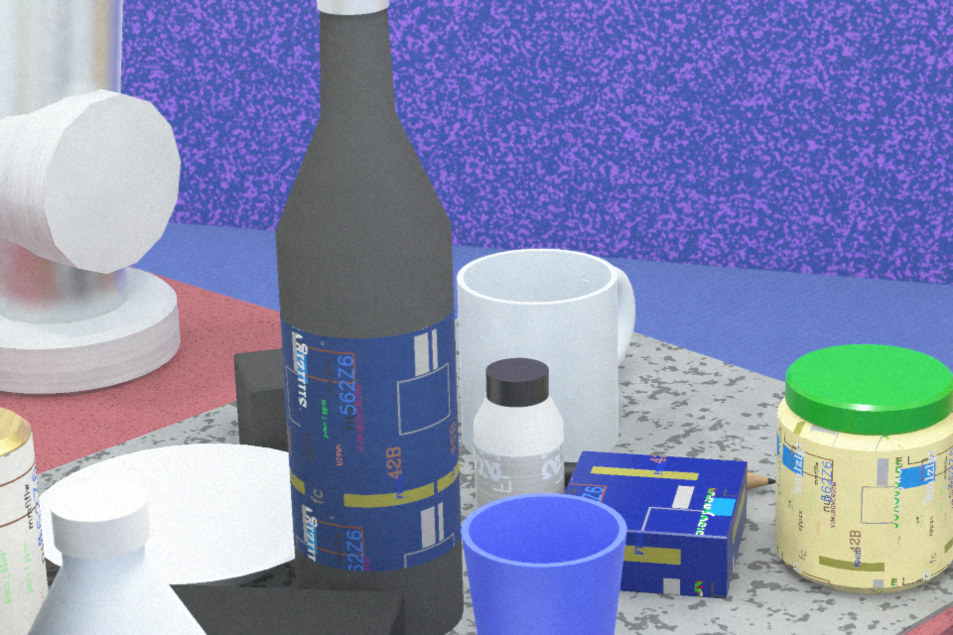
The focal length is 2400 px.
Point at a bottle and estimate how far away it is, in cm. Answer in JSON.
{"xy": [517, 434], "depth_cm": 112.8}
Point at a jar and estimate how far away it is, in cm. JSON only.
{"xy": [866, 468], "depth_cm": 107.5}
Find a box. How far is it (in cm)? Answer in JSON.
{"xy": [670, 518], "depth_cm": 111.0}
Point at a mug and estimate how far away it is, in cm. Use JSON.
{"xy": [548, 335], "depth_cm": 121.4}
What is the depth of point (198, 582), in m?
1.087
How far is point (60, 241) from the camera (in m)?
1.316
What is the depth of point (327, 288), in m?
1.005
